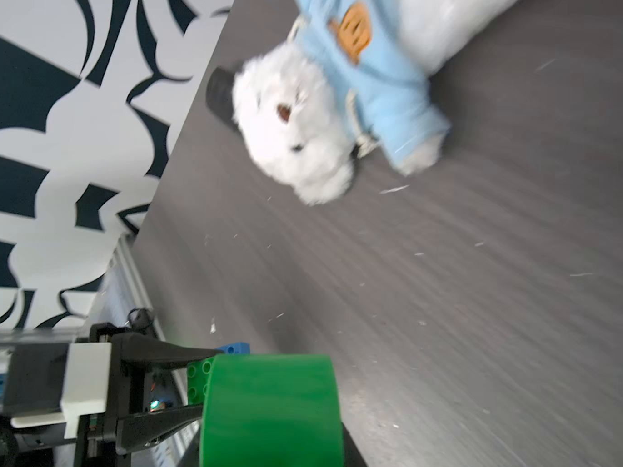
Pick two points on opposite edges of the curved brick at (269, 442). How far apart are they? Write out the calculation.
Physical size ≈ 3.2 cm
Edge pixels: (200, 442), (343, 442)
Size in the image = 343 − 200 = 143 px
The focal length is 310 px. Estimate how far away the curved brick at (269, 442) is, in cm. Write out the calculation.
Depth = focal length × physical size ÷ size in the image = 310 × 3.2 ÷ 143 = 6.9 cm
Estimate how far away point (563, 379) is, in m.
0.189
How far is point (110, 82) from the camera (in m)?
0.518
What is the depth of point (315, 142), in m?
0.258
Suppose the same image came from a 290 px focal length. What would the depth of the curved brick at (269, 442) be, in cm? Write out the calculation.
Depth = focal length × physical size ÷ size in the image = 290 × 3.2 ÷ 143 = 6.5 cm
